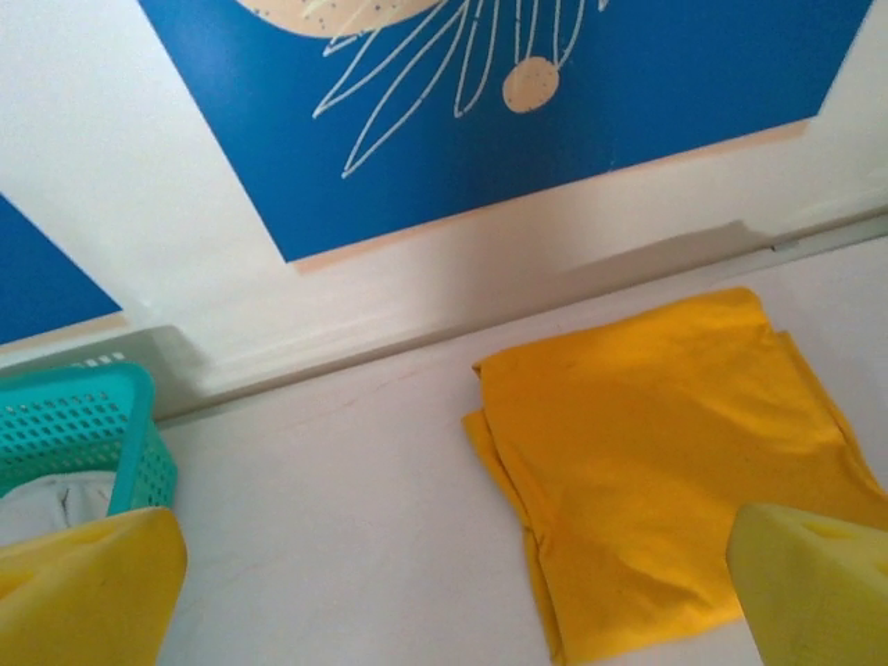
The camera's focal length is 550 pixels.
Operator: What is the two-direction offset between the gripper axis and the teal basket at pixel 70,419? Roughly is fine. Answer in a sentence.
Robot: Aligning the claw with the teal basket at pixel 70,419 in the tool frame takes 29 centimeters to the left and 17 centimeters down.
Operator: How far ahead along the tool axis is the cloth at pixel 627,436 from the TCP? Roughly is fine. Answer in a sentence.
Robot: Ignoring sideways offset, the cloth at pixel 627,436 is ahead of the fingertips along the approach axis by 26 centimeters.
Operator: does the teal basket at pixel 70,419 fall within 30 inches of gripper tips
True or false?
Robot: True.
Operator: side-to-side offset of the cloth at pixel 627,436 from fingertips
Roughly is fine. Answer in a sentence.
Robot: The lateral move that lines the hand up with the cloth at pixel 627,436 is 13 centimeters to the right.
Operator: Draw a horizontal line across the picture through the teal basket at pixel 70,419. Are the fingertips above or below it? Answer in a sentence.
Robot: The fingertips appear below the teal basket at pixel 70,419 in the picture.
